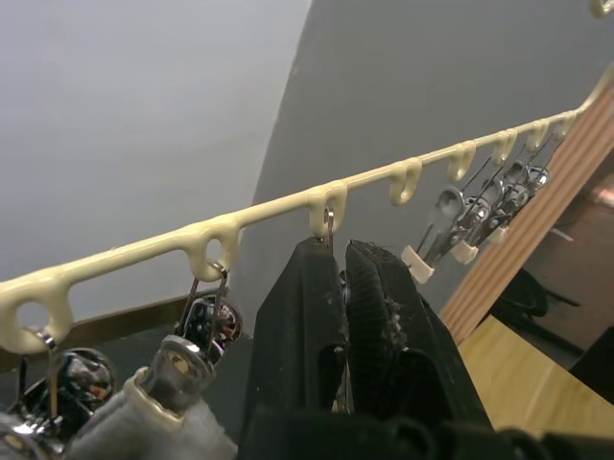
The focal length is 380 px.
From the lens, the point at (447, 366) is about 6 cm away.
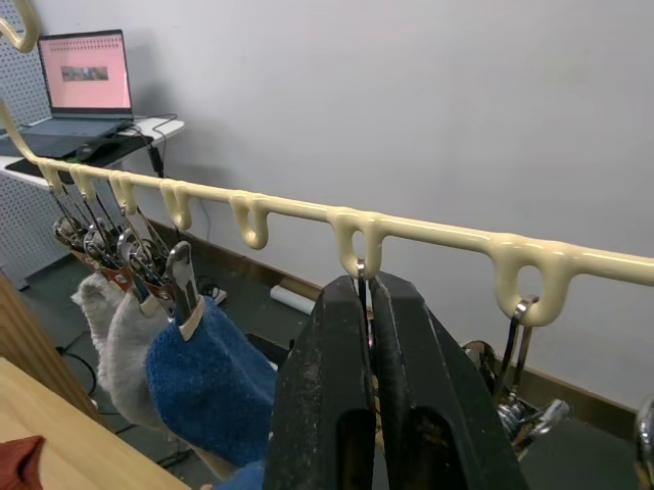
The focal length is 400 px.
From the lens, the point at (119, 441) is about 33 cm away.
